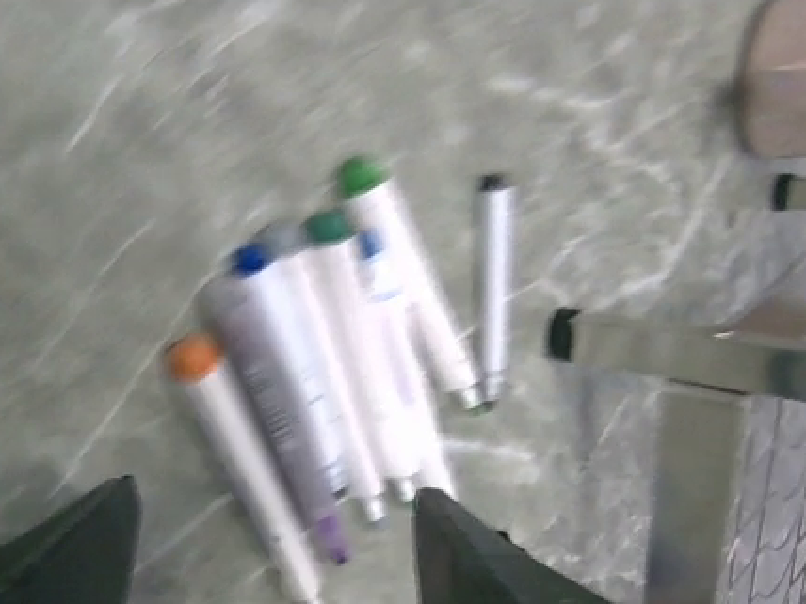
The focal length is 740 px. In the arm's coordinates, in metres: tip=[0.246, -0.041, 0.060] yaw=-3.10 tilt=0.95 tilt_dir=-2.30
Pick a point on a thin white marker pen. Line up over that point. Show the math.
Thin white marker pen: pixel (200, 369)
Spot straight below the gripper: (133, 441)
Error right in the image ≈ 0.017 m
Error up in the image ≈ 0.017 m
Image right, in the arm's axes = (cos(yaw), sin(yaw)) = (cos(-3.10), sin(-3.10)) = (-0.999, -0.042)
Image up, in the arm's axes = (-sin(yaw), cos(yaw)) = (0.042, -0.999)
Move = error right · image right + error up · image up = 0.017 · (-0.999, -0.042) + 0.017 · (0.042, -0.999) = (-0.016, -0.018) m
New position = tip + move = (0.246, -0.041) + (-0.016, -0.018) = (0.230, -0.059) m
Distance to move = √((-0.016)² + (-0.018)²) = 0.024 m
Already lined up (within 0.02 m)? 0.024 ≥ 0.02, so no
